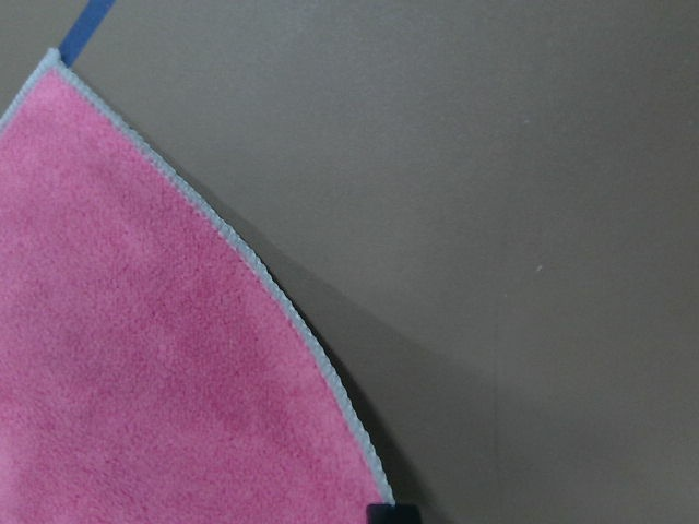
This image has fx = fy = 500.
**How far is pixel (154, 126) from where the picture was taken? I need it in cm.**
around 21.0 cm

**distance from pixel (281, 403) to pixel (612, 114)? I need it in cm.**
around 15.5 cm

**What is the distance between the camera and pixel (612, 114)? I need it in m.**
around 0.171 m

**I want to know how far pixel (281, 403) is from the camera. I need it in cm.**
around 18.6 cm

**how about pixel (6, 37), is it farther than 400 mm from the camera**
no

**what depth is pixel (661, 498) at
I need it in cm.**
around 17.5 cm

